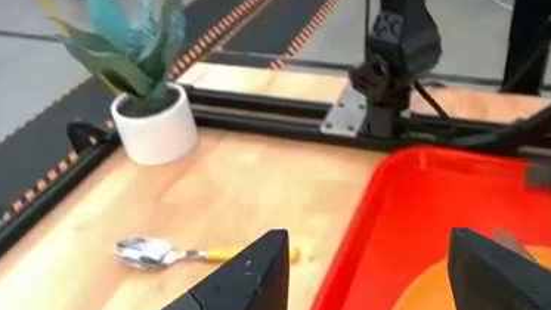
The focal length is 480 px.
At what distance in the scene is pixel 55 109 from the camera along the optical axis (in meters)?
2.52

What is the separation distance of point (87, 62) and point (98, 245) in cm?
20.4

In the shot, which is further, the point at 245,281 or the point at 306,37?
the point at 306,37

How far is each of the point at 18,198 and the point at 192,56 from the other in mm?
1211

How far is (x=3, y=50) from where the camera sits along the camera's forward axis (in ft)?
10.65

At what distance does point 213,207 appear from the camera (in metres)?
0.58

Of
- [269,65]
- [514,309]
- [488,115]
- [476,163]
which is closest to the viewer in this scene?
[514,309]

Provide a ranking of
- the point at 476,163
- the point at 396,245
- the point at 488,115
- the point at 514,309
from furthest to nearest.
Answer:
the point at 488,115 > the point at 476,163 > the point at 396,245 > the point at 514,309

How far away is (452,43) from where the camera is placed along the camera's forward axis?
266.3cm

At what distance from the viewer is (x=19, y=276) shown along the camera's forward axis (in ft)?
1.76

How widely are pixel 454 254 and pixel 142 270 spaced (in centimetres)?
46.4

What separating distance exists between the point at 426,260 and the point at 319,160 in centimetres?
20.6

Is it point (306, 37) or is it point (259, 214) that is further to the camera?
point (306, 37)

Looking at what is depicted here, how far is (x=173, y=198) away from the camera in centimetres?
60.0

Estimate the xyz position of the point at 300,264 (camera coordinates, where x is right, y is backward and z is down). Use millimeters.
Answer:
(27, -490, 113)

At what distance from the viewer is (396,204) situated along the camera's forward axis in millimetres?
534

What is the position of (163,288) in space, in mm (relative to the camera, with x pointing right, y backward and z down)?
(-111, -492, 135)

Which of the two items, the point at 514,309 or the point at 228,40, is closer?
the point at 514,309

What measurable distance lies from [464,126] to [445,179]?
9.1cm

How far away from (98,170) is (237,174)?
0.635 feet

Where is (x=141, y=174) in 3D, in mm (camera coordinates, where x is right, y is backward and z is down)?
(-173, -647, 26)

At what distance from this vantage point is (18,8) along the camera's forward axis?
12.461 feet

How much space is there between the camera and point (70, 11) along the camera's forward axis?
143.03 inches
